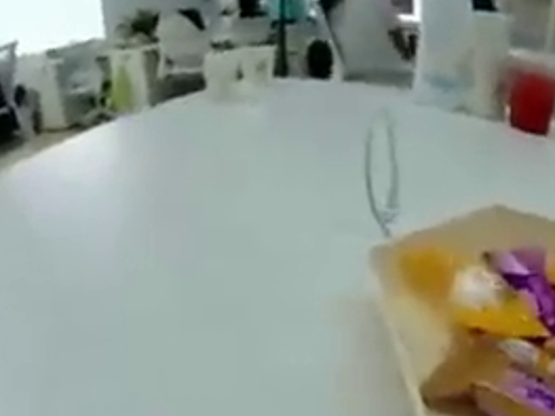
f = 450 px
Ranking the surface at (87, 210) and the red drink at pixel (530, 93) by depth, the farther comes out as the red drink at pixel (530, 93).
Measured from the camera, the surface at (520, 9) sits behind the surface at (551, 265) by 154.3 cm.
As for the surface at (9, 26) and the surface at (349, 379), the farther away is the surface at (9, 26).
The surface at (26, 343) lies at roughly 20.7 cm from the camera.
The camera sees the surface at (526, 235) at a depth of 24.6 cm.
